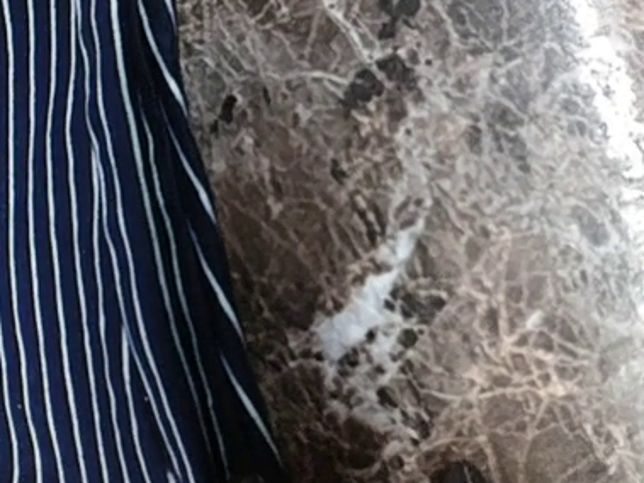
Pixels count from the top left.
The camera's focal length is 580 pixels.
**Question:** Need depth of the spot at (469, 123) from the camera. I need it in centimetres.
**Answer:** Roughly 9.7 cm from the viewpoint.

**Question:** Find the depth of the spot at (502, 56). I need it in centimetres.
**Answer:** Approximately 9.5 cm.

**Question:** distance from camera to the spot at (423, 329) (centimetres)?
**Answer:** Roughly 10.0 cm from the viewpoint.

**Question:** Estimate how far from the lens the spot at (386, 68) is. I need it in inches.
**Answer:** The camera is 3.9 in from the spot at (386, 68).

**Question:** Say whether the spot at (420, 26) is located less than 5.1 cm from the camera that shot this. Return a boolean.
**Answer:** false

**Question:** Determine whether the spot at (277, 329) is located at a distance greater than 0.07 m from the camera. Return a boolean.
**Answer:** true

